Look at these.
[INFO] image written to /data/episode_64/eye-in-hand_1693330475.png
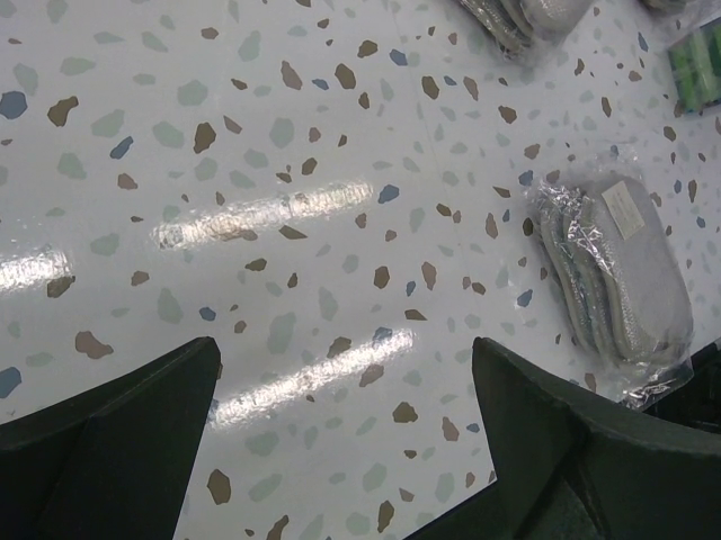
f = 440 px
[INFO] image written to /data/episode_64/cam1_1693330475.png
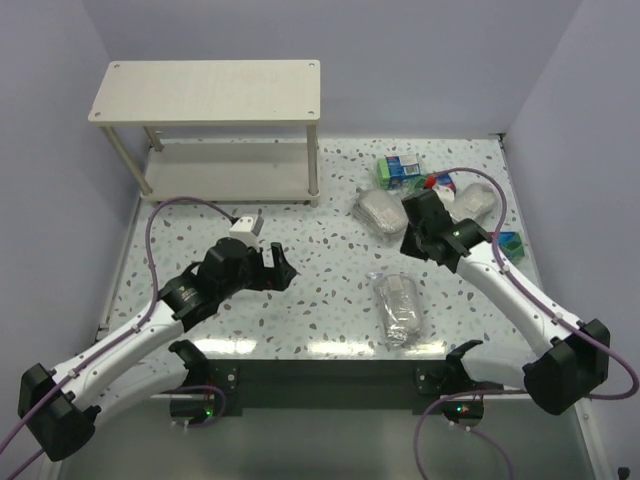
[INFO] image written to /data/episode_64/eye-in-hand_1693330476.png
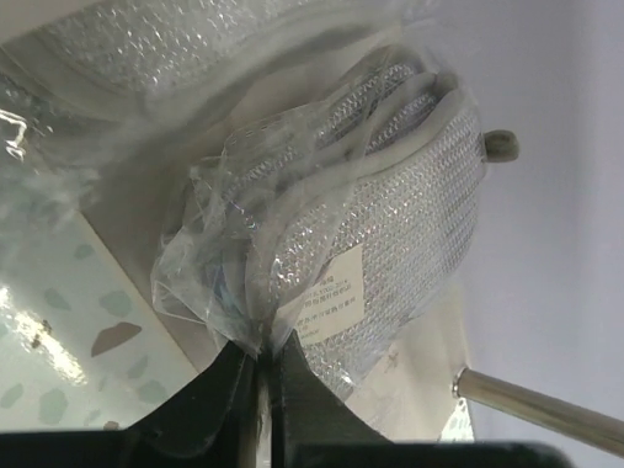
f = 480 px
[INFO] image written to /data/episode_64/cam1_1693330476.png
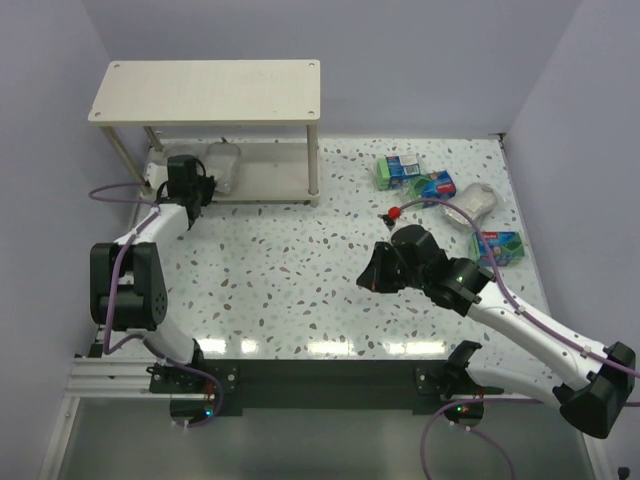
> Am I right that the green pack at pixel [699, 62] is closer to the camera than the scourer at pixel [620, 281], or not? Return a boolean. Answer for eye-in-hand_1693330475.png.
false
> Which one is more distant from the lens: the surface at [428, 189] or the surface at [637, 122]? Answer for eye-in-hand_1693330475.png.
surface at [637, 122]
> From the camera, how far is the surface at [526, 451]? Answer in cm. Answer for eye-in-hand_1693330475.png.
10.0
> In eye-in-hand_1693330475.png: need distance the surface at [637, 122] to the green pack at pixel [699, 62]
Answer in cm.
9.1
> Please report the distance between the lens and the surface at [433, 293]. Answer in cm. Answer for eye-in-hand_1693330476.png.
19.8
